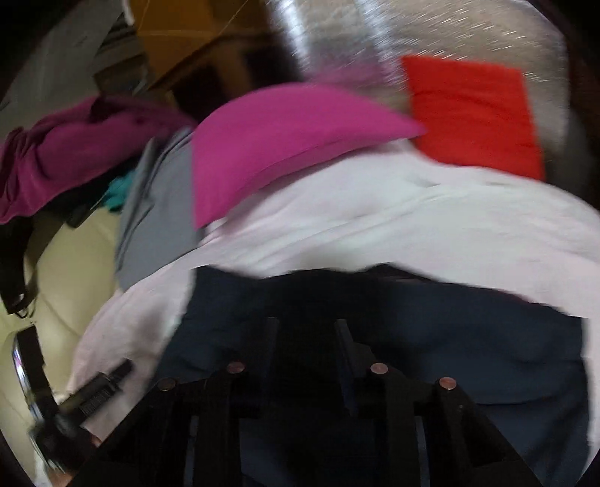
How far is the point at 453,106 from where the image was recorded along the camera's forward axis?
0.390 meters

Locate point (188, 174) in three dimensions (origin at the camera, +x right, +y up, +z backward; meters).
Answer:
(-0.267, 0.206, -0.461)

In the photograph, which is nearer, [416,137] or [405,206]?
[405,206]

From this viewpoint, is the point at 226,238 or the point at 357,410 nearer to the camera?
the point at 357,410

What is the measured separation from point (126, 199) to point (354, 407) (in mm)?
620

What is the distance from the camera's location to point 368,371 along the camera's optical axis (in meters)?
0.074

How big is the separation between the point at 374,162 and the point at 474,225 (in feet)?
0.658

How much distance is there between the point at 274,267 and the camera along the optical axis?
0.337 metres

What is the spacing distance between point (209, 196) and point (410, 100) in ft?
1.882

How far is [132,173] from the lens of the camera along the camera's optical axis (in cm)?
43.9

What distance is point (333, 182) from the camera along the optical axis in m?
0.369

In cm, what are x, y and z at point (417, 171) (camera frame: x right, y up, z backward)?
(22.2, 17.6, -37.9)

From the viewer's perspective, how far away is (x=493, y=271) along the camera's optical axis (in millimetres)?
218

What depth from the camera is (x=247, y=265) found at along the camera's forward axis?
353mm

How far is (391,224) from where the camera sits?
0.324 m

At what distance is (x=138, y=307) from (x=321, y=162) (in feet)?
1.471

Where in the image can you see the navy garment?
[469, 337]

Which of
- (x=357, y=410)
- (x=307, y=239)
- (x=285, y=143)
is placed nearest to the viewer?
(x=357, y=410)
